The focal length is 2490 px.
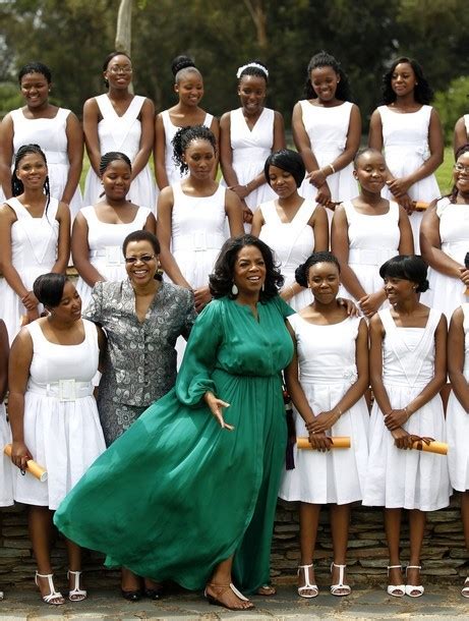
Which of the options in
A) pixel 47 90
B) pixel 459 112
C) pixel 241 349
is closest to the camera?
pixel 241 349

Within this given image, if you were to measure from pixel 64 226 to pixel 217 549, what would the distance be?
367 centimetres

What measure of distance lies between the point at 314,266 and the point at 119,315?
1223mm

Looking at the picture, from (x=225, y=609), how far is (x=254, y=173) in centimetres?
600

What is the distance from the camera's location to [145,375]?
14.8 metres

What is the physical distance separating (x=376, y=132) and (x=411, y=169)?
43 centimetres

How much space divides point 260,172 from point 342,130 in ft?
2.35

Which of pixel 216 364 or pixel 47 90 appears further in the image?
pixel 47 90

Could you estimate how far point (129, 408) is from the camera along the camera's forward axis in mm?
14859

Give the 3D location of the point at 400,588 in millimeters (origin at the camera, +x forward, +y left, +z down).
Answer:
(15016, -1001, 1679)

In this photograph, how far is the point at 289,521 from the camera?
1559 centimetres

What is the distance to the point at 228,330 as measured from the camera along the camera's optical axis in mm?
14320

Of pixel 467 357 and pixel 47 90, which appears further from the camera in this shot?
pixel 47 90

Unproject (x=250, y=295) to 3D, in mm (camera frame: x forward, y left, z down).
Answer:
(14664, -96, -87)

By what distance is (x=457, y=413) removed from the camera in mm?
15086

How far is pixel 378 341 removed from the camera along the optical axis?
49.4 ft

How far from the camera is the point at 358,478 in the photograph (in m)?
15.1

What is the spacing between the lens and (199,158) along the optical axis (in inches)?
674

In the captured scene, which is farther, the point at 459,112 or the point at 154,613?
the point at 459,112

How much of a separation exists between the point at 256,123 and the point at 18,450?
580 centimetres

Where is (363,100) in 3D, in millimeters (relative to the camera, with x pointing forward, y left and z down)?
(57719, -2997, -4873)

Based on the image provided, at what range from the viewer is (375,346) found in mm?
15047

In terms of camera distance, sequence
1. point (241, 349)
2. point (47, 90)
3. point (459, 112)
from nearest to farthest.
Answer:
point (241, 349) < point (47, 90) < point (459, 112)
